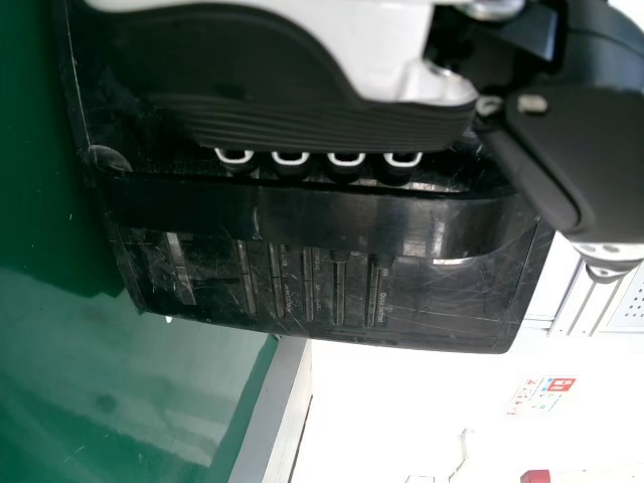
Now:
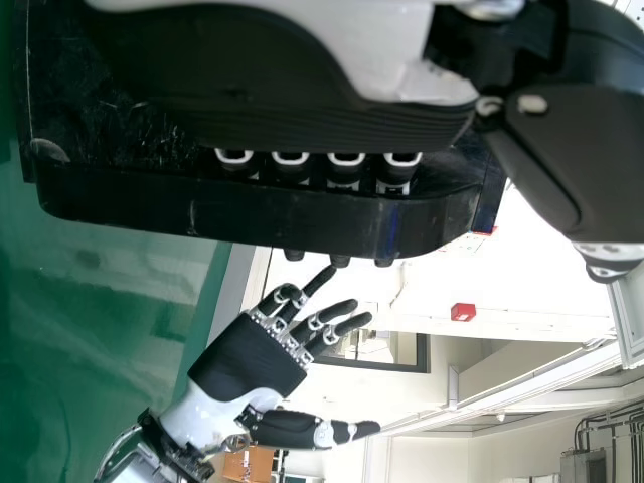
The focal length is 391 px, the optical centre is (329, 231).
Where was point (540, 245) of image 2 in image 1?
[624, 391]
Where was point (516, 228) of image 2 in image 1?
[597, 377]
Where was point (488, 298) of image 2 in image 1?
[563, 460]
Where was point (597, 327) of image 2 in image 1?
out of view
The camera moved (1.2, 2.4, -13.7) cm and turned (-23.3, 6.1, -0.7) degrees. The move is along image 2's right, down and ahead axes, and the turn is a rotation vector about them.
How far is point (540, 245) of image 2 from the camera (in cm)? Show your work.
Same point in image 1: (624, 391)
Lens distortion: too large to triangulate
Estimated depth: about 103.4 cm
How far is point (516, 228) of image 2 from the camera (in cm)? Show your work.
Same point in image 1: (597, 377)
Lens distortion: too large to triangulate
Estimated depth: about 98.8 cm
